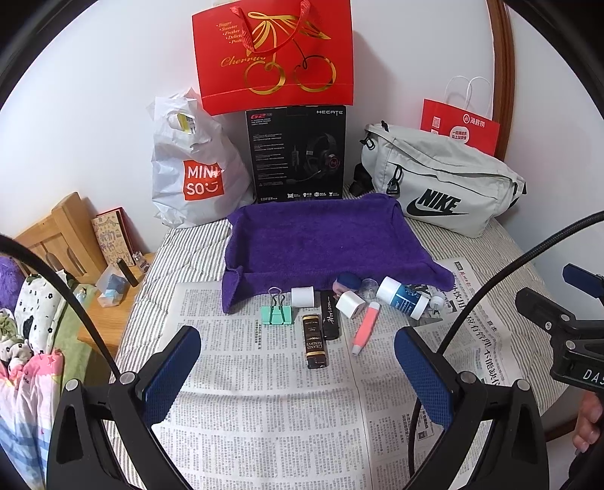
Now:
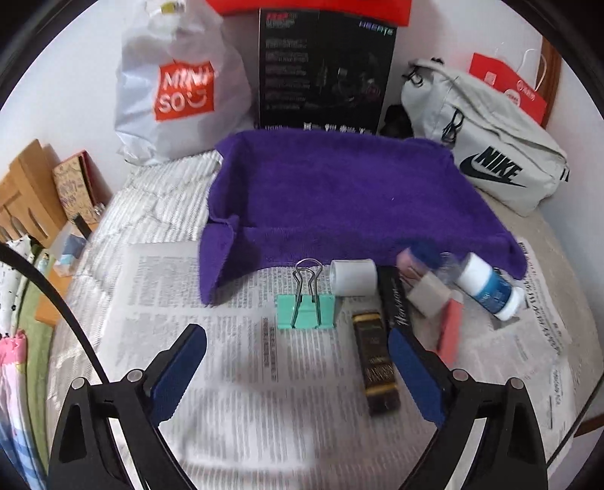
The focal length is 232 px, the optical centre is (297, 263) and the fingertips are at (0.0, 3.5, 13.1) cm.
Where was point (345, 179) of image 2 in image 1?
[312, 238]
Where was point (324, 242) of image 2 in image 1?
[292, 279]
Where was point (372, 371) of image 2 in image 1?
[309, 344]
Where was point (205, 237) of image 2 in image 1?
[224, 279]
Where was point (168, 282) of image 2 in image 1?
[204, 303]
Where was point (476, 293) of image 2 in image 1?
[390, 302]
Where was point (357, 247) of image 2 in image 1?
[312, 281]
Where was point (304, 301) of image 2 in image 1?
[275, 309]
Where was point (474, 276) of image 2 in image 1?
[386, 292]
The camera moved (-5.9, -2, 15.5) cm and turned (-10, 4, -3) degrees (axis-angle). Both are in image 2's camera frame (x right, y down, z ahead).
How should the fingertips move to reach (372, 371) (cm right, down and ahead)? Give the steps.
Match in image 1: (309, 344)
Lens distortion: too large to triangulate
Estimated depth ≈ 13.8 cm
Right of the camera ≈ 5.0 cm
Down from the camera ≈ 7.3 cm
From the fingertips = (right, down, depth) - fingertips = (5.0, 7.3, 13.8) - (0.0, 3.5, 13.1) = (5.0, 3.8, 0.7) cm
Between the fingers? no
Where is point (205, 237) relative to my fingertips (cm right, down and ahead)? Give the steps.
Match in image 1: (224, 279)
Lens distortion: small
Without the rotation = (224, 279) rotated by (10, -4, 3) degrees = (206, 234)
Shift in y = 234 - 237 = -3 px, too small to triangulate
Estimated depth ≈ 16.6 cm
Right of the camera ≈ -7.0 cm
Down from the camera ≈ -1.9 cm
From the fingertips = (right, down, depth) - fingertips = (-7.0, -1.9, 16.6) - (0.0, 3.5, 13.1) = (-7.0, -5.4, 3.5) cm
Between the fingers? no
